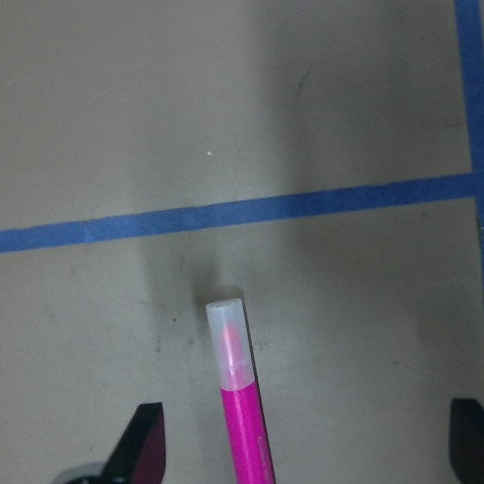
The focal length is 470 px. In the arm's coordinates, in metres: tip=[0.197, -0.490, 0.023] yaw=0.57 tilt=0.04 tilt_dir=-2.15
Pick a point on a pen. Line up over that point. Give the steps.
Pen: at (242, 402)
Spot straight below the gripper: (301, 372)
Gap right in the image ≈ -0.024 m
Gap up in the image ≈ -0.012 m
Image right, in the arm's axes = (cos(yaw), sin(yaw)) = (cos(0.57), sin(0.57)) = (0.842, 0.540)
Image up, in the arm's axes = (-sin(yaw), cos(yaw)) = (-0.540, 0.842)
Move = gap right × image right + gap up × image up = -0.024 × (0.842, 0.540) + (-0.012) × (-0.540, 0.842) = (-0.014, -0.023) m
Target = tip + move = (0.197, -0.490) + (-0.014, -0.023) = (0.183, -0.513) m
Distance to move = √((-0.014)² + (-0.023)²) = 0.027 m
Lined up already (within 0.02 m)? 0.027 ≥ 0.02, so no
